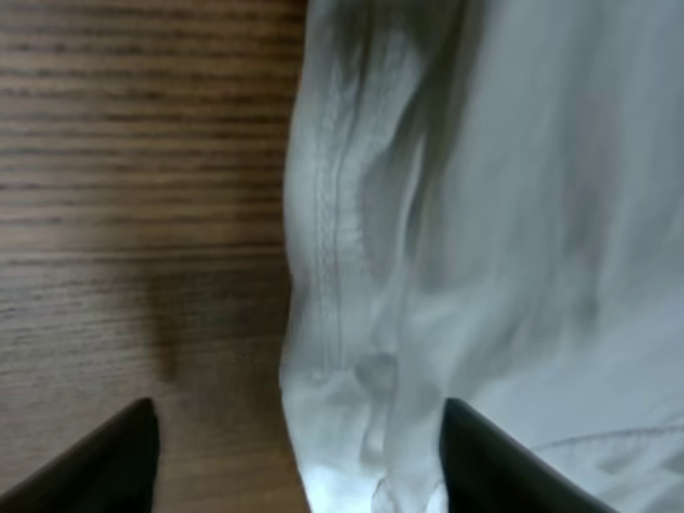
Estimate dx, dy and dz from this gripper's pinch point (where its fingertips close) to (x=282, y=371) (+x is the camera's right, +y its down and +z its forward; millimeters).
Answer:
(-5, -8, 11)

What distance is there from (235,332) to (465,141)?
5.9 centimetres

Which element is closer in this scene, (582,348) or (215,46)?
(215,46)

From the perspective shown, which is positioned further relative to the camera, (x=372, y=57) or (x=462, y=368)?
(x=462, y=368)

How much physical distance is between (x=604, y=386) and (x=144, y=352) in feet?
0.380

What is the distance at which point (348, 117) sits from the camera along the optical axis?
0.072 metres

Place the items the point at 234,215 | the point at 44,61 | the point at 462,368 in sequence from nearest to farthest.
the point at 44,61, the point at 234,215, the point at 462,368

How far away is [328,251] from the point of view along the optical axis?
0.276 feet

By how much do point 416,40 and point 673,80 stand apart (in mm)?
46

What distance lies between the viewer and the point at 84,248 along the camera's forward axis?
3.08 inches

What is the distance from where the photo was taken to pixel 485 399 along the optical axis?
0.391 ft

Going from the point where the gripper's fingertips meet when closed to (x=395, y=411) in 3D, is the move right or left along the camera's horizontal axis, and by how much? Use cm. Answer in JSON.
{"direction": "right", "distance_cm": 2.2}

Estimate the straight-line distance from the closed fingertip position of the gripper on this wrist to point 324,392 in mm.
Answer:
12

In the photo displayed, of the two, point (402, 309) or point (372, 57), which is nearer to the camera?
point (372, 57)

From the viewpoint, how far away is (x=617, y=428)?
0.467ft

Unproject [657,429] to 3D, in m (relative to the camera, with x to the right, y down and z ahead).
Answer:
(0.095, 0.052, 0.147)

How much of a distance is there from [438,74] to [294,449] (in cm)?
9.5

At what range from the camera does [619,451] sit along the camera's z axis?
0.489ft

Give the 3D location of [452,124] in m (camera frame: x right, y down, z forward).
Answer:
(0.018, -0.021, 0.076)

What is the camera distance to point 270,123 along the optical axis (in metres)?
0.074

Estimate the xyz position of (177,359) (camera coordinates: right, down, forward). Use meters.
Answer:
(-0.036, 0.023, 0.099)

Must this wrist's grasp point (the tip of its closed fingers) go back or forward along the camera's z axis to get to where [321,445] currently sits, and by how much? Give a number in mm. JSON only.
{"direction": "forward", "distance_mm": 20}

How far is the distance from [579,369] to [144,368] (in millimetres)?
104

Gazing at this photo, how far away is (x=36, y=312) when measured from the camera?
0.083 meters

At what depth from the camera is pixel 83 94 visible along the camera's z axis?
2.53 inches

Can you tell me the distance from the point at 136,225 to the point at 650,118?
9.2 centimetres

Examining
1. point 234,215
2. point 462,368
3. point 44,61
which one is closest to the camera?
point 44,61
